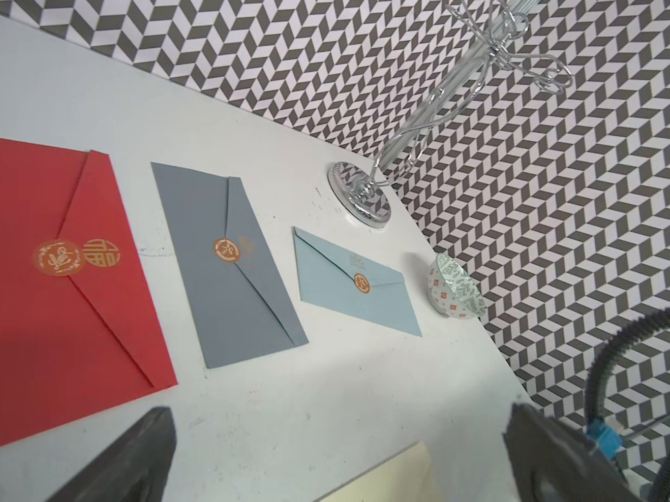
Query: If the image were displayed upside down on a monitor, which of the round orange seal seen at (58, 259) or the red envelope seen at (55, 344) would a viewer see further down the screen?
Result: the round orange seal
Query: Would the red envelope seen at (55, 344) survive a crop that discards everything to the left of the gripper?
Result: no
